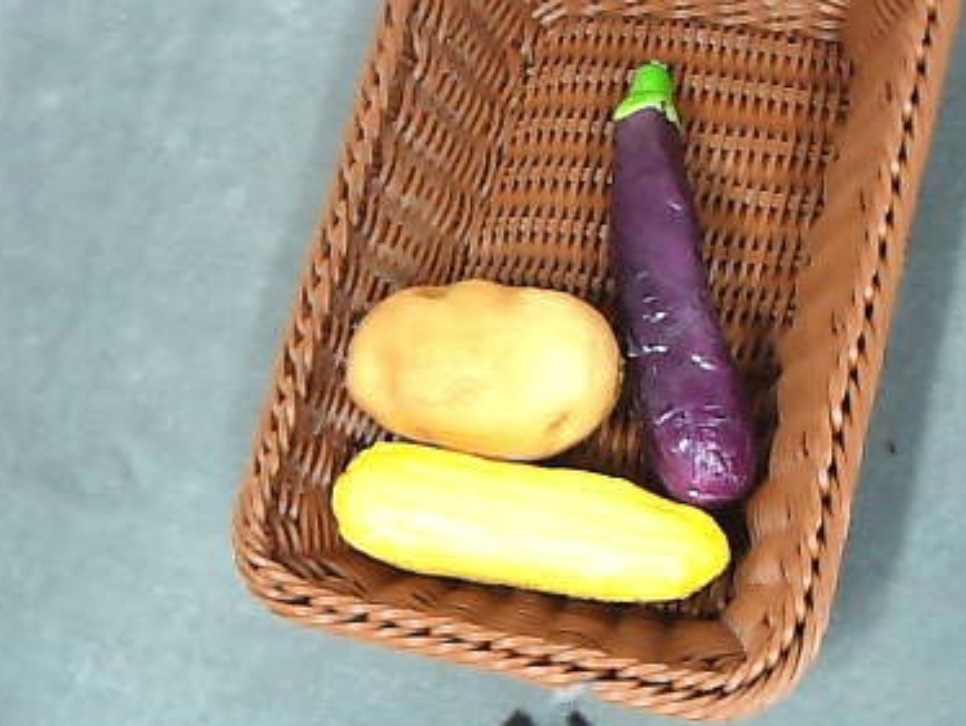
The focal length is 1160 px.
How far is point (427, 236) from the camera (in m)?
0.427
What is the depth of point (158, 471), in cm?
45.5
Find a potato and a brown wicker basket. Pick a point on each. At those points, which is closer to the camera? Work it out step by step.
Potato: at (484, 370), depth ≈ 36.5 cm
Brown wicker basket: at (801, 11), depth ≈ 43.1 cm
Depths: 36.5 < 43.1
Answer: potato
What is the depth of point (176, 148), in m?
0.486
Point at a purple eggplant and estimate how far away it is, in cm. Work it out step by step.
Location: (698, 422)
Edge pixels: (619, 298), (707, 278)
Span in the image = √((707 - 619)² + (298 - 278)²) = 90 px
Real span ≈ 3.0 cm
Distance = focal length × real span / span in the image = 1160 × 3.0 / 90 = 38.7 cm
